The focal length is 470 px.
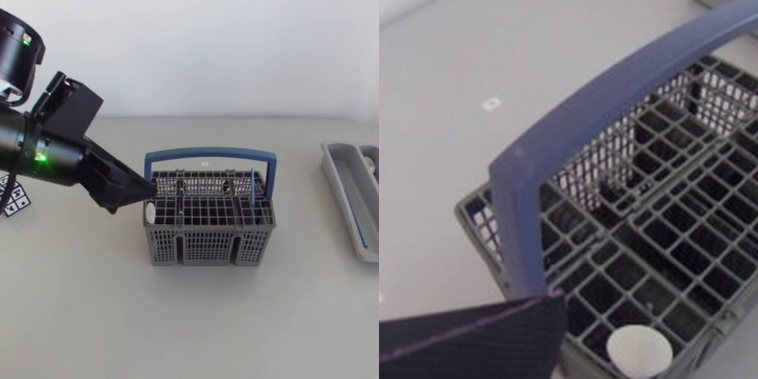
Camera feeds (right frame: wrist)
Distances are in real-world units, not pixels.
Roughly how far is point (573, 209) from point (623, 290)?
0.055m

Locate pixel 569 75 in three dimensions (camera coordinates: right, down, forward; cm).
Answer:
(-0.2, -12.4, 51.3)

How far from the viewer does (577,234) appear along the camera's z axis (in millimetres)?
246

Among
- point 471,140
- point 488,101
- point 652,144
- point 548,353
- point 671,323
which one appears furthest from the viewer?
point 488,101

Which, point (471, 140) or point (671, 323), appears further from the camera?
point (471, 140)

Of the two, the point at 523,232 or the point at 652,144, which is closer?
the point at 523,232

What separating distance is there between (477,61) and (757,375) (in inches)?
17.52

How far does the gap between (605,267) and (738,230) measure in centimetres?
7.8

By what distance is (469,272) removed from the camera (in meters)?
0.376

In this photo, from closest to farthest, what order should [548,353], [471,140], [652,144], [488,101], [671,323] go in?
[548,353] < [671,323] < [652,144] < [471,140] < [488,101]

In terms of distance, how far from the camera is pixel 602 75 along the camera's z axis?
175mm

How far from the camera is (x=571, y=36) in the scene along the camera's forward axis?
56.1 cm

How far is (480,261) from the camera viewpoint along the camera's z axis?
381 mm

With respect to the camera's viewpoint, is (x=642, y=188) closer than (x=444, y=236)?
Yes

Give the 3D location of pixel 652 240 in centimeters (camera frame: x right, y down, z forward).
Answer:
(4.3, 2.6, 24.0)

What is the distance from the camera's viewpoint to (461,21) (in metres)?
0.604

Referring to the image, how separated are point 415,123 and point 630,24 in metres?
0.289

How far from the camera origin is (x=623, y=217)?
9.79 inches

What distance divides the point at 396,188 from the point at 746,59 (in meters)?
0.410

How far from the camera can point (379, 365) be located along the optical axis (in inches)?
2.07

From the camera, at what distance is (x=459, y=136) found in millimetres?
470

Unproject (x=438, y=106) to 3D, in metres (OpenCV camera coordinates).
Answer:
(-0.145, -0.087, 0.500)

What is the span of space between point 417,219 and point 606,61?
0.272 meters
